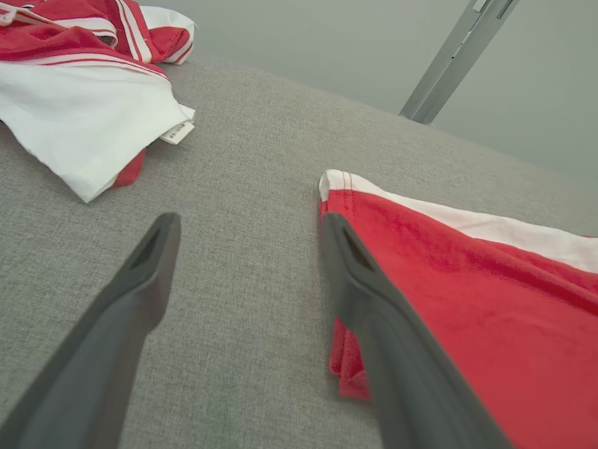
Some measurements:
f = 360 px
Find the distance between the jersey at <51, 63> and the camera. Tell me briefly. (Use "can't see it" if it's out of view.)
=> Looks like 202 millimeters.
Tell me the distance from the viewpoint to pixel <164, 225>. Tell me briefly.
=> The depth is 92 millimeters.
